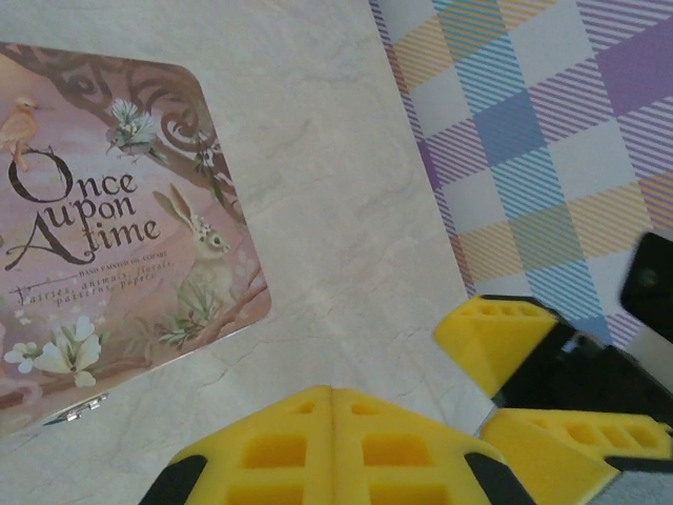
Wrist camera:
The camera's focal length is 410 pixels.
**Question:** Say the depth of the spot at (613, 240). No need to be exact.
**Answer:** The depth is 57 cm.

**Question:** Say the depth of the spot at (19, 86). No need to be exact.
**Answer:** The depth is 20 cm.

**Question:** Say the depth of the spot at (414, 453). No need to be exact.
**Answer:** The depth is 7 cm.

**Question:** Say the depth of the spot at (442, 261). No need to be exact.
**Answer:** The depth is 63 cm.

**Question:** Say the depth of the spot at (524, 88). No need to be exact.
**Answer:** The depth is 61 cm.

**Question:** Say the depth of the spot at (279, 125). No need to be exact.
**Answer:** The depth is 45 cm.

